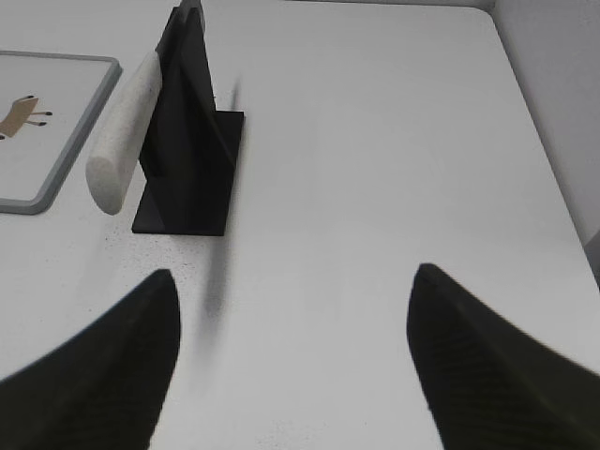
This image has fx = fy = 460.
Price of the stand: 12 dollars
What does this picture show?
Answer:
A white tabletop holds a black stand with a rounded white piece on its left side, next to part of a grey-rimmed white tray or board, with two blurry dark gripper fingers in the foreground.
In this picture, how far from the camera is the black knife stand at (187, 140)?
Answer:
Around 0.371 m.
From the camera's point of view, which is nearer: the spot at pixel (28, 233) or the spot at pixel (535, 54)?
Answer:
The spot at pixel (28, 233).
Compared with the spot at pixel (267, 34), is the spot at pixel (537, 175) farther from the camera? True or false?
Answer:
False.
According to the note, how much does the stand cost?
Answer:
The stand costs 12 dollars.
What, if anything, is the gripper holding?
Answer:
The gripper isn't holding anything.
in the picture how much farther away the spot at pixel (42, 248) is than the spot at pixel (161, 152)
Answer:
Around 0.063 m.
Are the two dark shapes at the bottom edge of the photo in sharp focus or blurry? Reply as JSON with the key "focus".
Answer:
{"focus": "blurry"}
